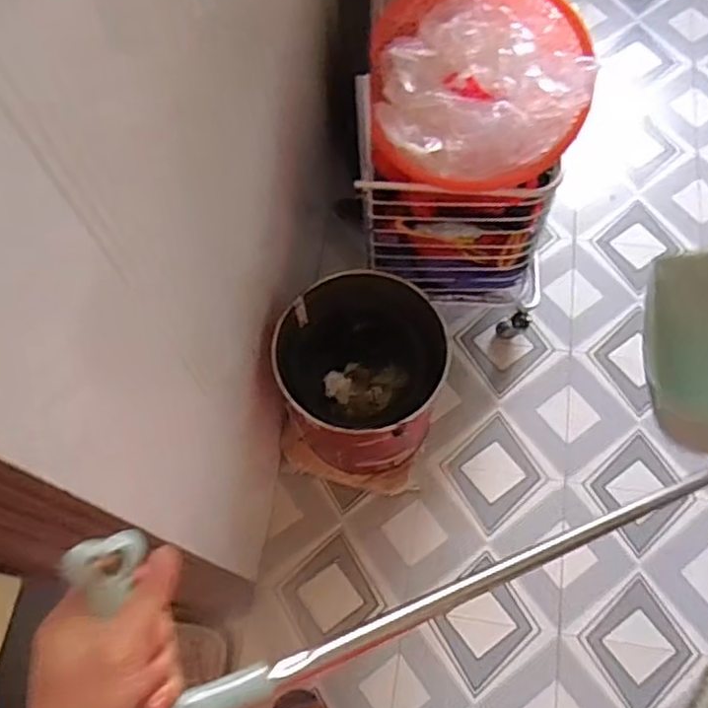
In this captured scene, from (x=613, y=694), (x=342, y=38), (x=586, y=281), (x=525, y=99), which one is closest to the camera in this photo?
(x=525, y=99)

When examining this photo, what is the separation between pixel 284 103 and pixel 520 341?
723 mm

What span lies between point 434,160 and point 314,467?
694 millimetres

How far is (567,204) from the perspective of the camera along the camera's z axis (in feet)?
5.714

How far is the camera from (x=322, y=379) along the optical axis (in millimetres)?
1352

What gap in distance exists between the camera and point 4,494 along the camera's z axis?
492 millimetres

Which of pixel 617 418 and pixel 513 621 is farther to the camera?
pixel 617 418

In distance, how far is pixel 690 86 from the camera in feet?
5.989

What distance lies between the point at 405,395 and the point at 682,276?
1.791ft

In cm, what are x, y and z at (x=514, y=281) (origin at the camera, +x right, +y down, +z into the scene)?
(33.5, -15.1, 143.4)

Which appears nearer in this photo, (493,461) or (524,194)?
(524,194)

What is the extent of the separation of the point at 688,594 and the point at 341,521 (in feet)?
2.327

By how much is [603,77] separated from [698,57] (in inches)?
9.62

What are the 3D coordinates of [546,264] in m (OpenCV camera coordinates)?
(0.462, -0.214, 1.643)

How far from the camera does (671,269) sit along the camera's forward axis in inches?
39.42

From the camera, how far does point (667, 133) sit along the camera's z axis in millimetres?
1777

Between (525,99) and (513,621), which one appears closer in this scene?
(525,99)

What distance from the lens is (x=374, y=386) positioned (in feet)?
4.544

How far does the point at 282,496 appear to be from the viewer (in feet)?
4.624

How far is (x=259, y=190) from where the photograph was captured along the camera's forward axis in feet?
3.999

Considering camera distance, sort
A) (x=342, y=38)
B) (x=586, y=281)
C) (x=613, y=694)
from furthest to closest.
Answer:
(x=586, y=281) → (x=342, y=38) → (x=613, y=694)

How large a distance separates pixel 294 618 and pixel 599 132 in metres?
1.422

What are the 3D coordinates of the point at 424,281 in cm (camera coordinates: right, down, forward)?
(14.0, -14.3, 136.1)
